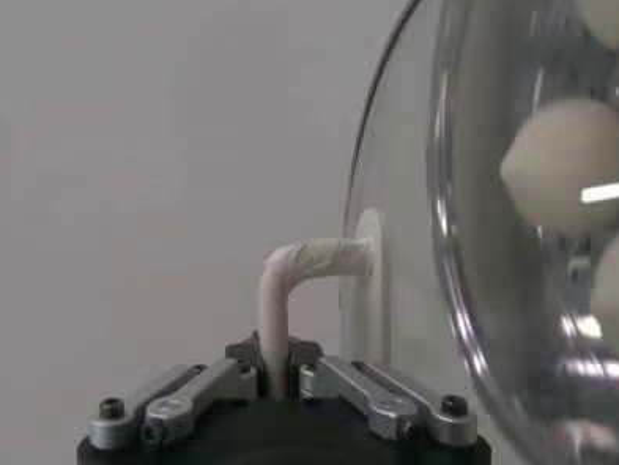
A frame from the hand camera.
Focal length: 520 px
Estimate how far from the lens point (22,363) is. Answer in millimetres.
508
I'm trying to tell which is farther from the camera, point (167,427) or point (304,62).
point (304,62)
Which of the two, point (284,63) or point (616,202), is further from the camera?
point (284,63)
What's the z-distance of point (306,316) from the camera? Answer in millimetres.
558
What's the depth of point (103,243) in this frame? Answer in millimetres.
534
